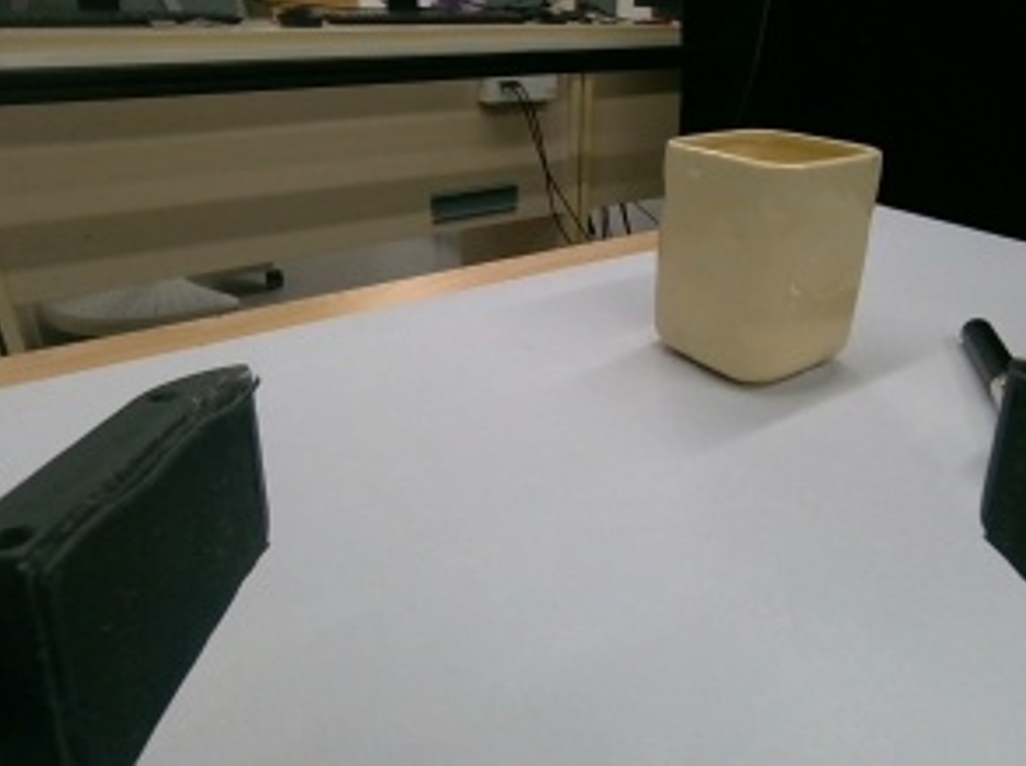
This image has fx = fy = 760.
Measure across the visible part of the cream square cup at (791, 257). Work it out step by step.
Physical span ≈ 10.0 cm
Opposite edges: (658, 246), (864, 264)
Span in the image = √((864 - 658)² + (264 - 246)²) = 207 px
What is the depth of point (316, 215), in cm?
148.8
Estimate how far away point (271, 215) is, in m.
1.439
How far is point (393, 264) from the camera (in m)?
2.386
